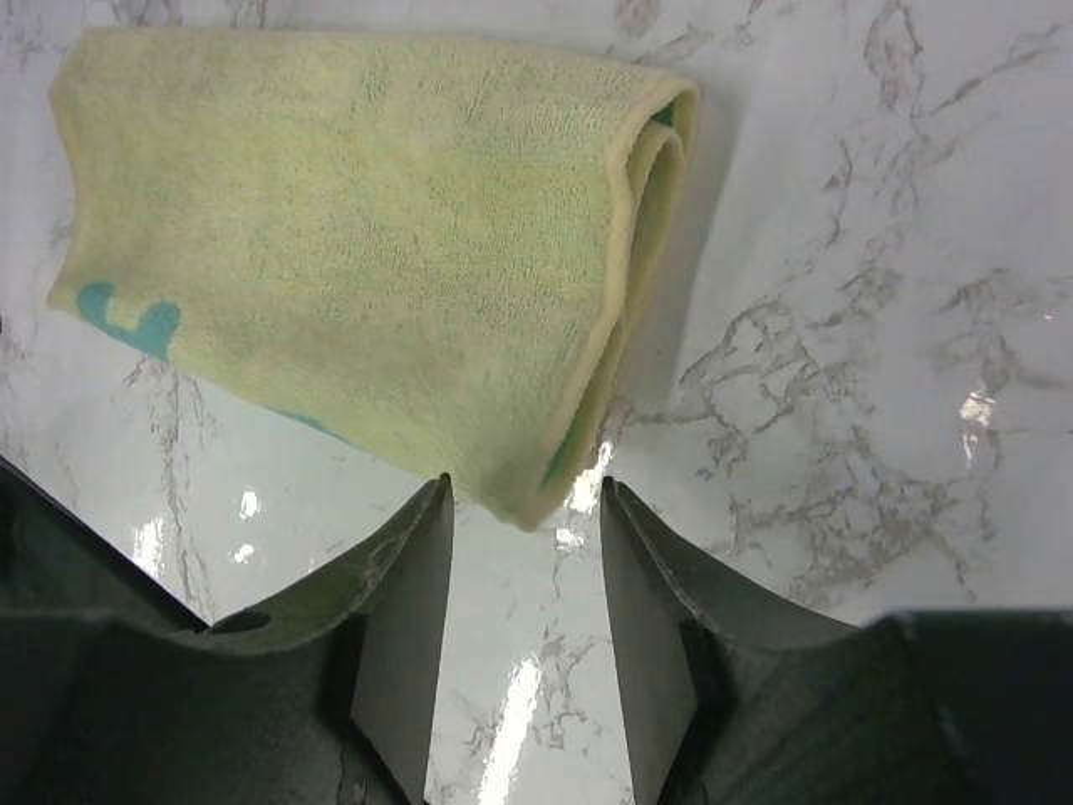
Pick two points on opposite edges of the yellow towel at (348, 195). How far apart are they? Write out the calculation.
Real size ~ 12.4 cm
Edges: (272, 407), (405, 37)
Apparent size = sqrt((405 - 272)**2 + (407 - 37)**2) = 393 px
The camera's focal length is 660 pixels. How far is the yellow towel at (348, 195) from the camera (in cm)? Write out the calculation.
Distance from the camera = focal length * real size / apparent size = 660 * 12.4 / 393 = 20.8 cm
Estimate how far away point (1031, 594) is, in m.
0.148
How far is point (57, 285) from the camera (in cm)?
27.3
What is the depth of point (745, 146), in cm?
16.8
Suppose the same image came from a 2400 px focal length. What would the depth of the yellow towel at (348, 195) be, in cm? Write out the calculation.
Distance from the camera = focal length * real size / apparent size = 2400 * 12.4 / 393 = 75.7 cm
